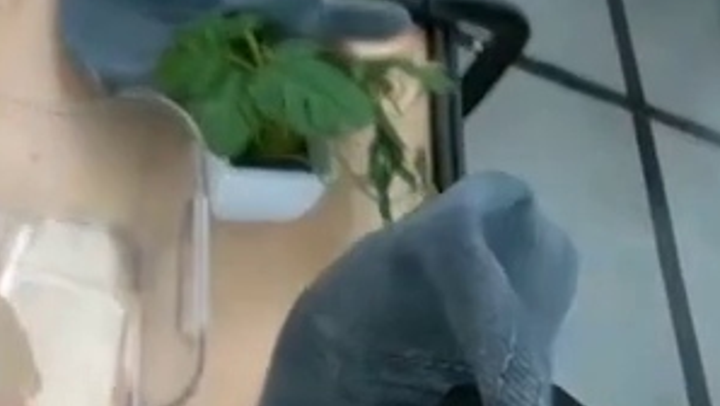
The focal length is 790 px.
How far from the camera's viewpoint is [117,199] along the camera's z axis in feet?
1.594

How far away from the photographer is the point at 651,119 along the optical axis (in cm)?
234.8

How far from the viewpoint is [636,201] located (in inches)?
82.64

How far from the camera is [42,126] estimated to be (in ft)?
1.628

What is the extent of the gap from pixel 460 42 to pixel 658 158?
5.718ft

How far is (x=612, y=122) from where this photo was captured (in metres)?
2.260

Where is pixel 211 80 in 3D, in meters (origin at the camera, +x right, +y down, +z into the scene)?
(-0.076, -0.062, 0.422)

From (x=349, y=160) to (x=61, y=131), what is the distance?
0.179 metres

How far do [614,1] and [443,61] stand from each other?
2218 mm

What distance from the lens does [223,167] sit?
437 mm

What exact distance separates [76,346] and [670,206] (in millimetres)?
2018

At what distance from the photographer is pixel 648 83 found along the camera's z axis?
2.460 metres

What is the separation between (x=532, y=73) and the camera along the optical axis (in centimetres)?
223.5

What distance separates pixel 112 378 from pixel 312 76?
19.4cm

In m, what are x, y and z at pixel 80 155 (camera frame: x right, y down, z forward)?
(-0.169, -0.027, 0.494)

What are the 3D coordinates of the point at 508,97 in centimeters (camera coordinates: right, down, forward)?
(41.2, -28.2, 212.7)

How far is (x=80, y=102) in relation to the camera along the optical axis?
517 mm
